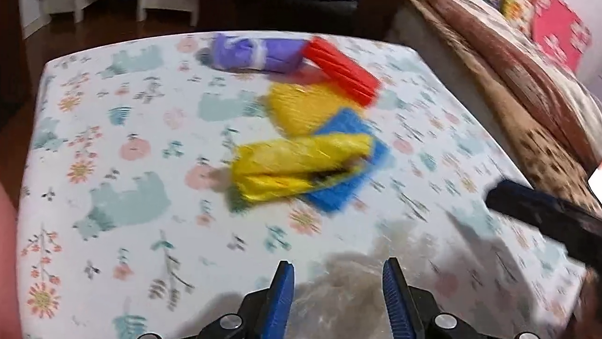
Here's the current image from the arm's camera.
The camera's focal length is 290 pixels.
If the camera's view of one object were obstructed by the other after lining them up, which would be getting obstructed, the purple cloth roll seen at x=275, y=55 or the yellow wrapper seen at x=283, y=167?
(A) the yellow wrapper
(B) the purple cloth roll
(B)
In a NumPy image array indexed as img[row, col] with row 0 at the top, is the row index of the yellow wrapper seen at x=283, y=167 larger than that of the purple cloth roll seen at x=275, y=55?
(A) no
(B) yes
(B)
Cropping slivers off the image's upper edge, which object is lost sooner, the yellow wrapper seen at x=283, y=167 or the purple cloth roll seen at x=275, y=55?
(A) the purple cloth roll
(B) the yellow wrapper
(A)
